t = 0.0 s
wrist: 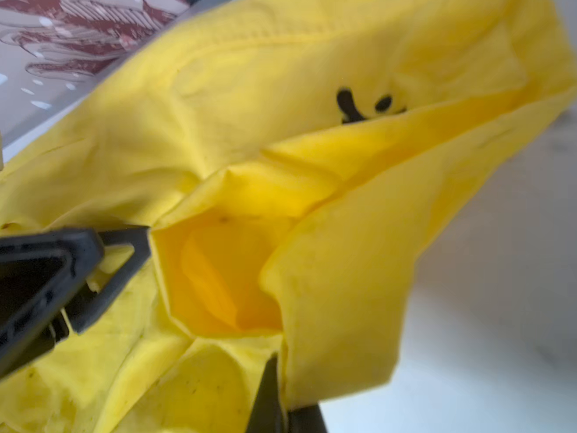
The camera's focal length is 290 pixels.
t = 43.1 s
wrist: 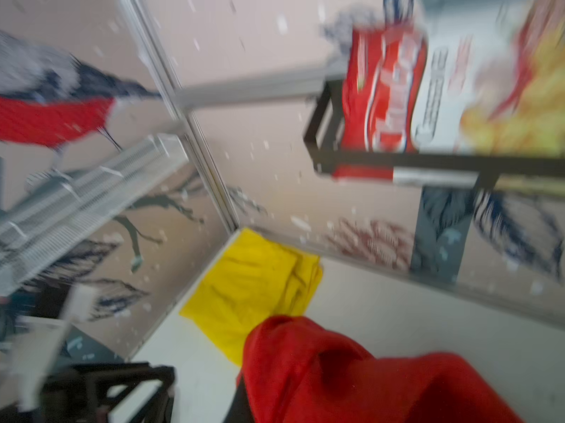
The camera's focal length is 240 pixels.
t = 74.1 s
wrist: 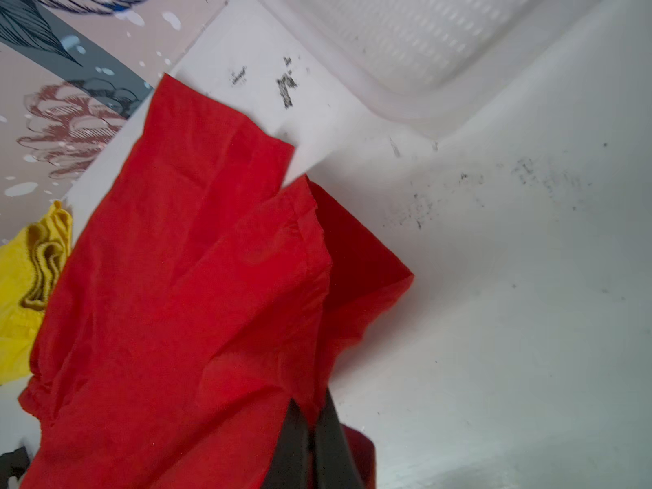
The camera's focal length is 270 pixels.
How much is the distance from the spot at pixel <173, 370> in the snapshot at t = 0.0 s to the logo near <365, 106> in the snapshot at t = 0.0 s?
Approx. 16.5 cm
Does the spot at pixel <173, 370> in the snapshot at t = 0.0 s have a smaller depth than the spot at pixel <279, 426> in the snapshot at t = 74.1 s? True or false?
False
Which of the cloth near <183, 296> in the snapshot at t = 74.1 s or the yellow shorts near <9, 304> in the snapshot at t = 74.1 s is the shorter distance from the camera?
The cloth
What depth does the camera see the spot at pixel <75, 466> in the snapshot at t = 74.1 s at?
Approx. 27.1 cm
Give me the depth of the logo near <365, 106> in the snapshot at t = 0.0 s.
Approx. 13.6 cm
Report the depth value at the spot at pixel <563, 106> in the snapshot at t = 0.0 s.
Approx. 9.7 cm
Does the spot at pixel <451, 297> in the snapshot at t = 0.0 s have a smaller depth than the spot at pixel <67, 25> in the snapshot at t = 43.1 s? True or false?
True
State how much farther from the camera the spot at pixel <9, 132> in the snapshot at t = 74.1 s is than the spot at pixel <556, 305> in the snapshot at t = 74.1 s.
Approx. 27.9 cm
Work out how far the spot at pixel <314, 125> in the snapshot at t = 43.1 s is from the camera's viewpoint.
Approx. 33.5 cm
